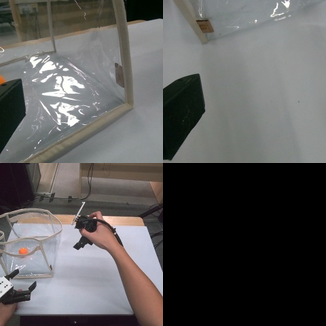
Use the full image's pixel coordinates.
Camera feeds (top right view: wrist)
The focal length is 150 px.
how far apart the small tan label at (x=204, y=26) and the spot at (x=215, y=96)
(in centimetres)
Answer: approx. 11.3 centimetres
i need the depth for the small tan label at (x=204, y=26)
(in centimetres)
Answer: approx. 22.7 centimetres
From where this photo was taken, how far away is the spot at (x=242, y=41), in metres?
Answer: approx. 0.263 metres
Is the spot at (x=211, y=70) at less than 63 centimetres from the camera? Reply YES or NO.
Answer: YES
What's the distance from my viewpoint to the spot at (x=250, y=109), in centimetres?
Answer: approx. 25.0 centimetres
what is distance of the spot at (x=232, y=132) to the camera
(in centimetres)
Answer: approx. 25.3 centimetres
